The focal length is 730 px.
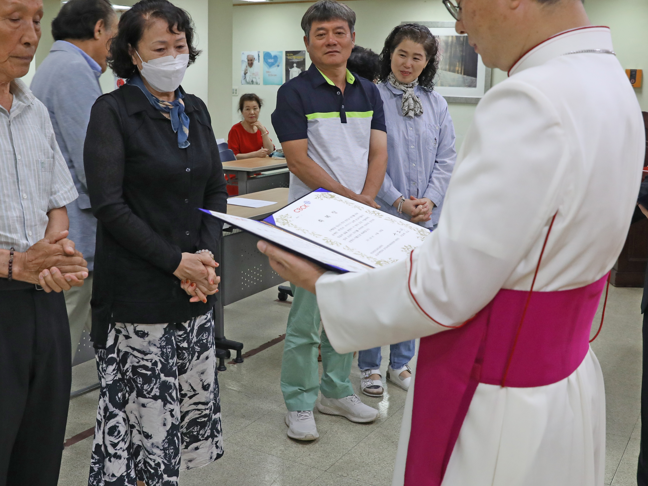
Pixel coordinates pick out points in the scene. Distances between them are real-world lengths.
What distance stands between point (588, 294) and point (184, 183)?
1.36 meters

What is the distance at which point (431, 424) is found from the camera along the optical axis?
3.93 ft

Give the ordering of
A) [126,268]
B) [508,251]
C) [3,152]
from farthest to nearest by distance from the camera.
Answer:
[126,268] → [3,152] → [508,251]

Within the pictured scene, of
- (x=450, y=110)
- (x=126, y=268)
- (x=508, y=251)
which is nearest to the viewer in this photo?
(x=508, y=251)

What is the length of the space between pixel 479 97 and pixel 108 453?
9768mm

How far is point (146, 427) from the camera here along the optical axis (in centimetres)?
225

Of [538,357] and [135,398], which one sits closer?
[538,357]

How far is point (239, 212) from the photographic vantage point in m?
3.99

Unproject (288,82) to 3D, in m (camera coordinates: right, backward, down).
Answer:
(-0.15, -2.95, -0.65)

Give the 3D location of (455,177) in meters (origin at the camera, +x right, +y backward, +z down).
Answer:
(0.19, -1.07, -0.09)

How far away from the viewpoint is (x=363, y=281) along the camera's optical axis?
3.80 feet

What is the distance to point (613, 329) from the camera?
4916 mm

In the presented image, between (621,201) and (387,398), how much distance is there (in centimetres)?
273

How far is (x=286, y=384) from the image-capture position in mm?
3289

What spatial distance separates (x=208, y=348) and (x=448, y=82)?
961 centimetres

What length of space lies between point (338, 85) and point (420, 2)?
8.89 m

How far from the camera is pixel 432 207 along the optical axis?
3574mm

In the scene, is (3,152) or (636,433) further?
(636,433)

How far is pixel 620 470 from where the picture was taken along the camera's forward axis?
10.3ft

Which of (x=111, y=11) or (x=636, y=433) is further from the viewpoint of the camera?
(x=636, y=433)

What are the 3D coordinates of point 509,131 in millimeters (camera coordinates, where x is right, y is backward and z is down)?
(253, -1031, -155)

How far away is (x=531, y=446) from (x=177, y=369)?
140 cm

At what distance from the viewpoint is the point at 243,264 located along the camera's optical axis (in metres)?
4.55
